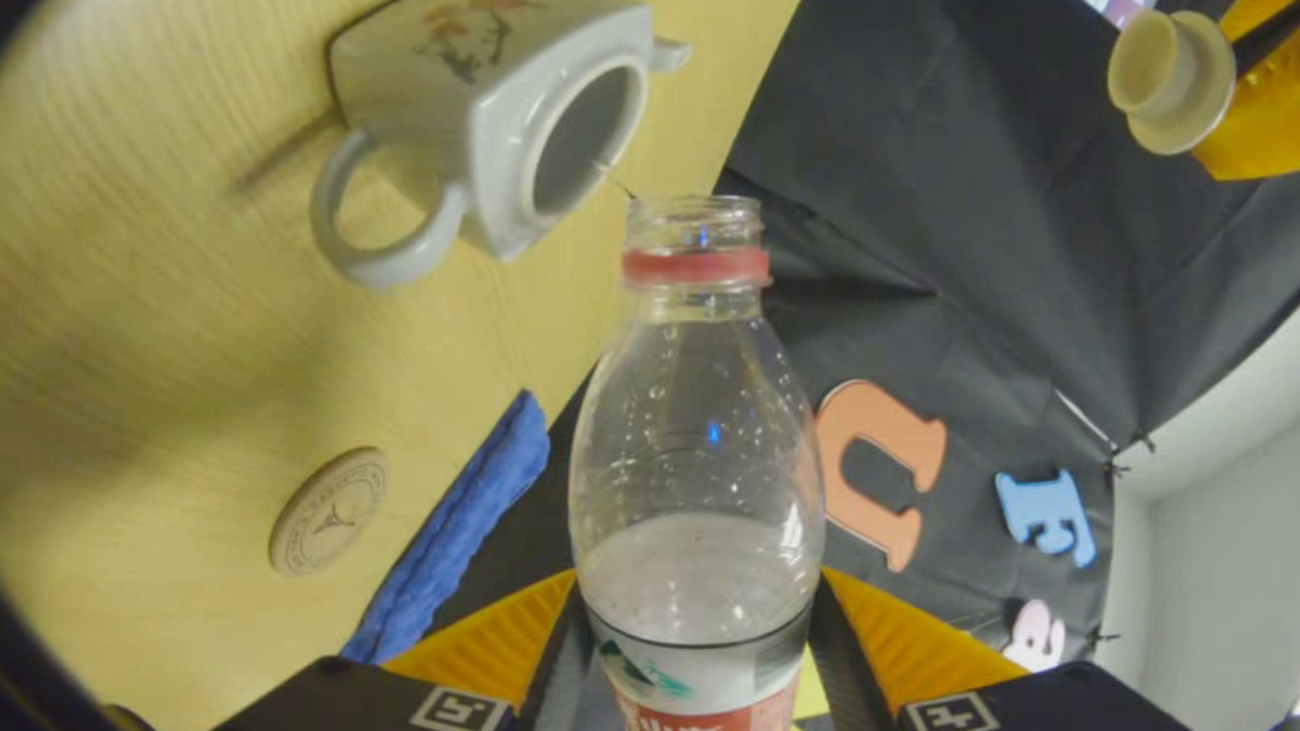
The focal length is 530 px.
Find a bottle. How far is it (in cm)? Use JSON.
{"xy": [694, 482], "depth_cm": 10.2}
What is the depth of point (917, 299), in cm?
115.2
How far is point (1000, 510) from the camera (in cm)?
98.5
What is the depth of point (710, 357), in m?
0.106
